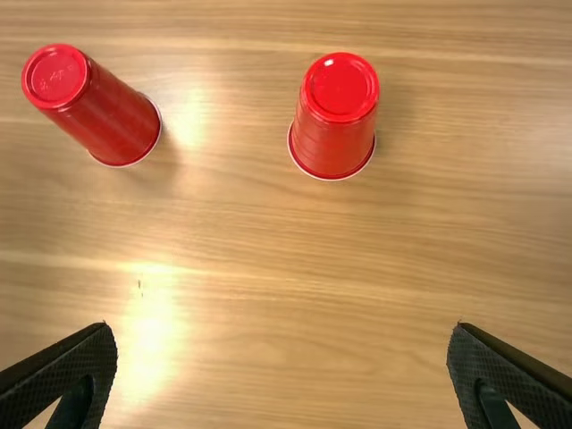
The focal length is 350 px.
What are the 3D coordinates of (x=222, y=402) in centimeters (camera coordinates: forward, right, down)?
(35.8, -6.0, 19.4)

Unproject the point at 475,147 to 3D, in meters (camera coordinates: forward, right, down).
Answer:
(0.376, 0.214, -0.075)

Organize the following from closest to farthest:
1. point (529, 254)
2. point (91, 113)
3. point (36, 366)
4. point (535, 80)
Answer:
point (36, 366)
point (91, 113)
point (529, 254)
point (535, 80)

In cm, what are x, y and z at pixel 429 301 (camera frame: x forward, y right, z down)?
(35.7, 15.4, 8.9)

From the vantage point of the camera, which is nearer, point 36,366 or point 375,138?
point 36,366

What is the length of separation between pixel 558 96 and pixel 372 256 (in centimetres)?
27.2

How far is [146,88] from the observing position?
1.364 feet

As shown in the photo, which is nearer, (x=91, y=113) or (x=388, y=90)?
(x=91, y=113)

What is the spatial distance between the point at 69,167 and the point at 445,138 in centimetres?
43.5

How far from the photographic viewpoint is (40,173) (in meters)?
0.41

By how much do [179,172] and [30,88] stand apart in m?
0.15

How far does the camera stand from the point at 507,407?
0.08 m

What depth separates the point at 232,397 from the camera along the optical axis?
358 millimetres

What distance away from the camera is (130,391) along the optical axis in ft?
1.20

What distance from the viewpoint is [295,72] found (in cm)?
40.4

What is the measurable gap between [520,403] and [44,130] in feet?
1.66

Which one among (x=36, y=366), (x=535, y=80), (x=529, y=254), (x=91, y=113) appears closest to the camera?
(x=36, y=366)

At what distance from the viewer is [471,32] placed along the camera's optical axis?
1.296 ft

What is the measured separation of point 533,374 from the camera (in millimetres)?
64

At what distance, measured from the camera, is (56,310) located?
0.39 m

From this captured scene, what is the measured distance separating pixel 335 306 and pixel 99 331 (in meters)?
0.30

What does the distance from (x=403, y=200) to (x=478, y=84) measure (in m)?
0.16

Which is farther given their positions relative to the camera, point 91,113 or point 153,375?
point 153,375
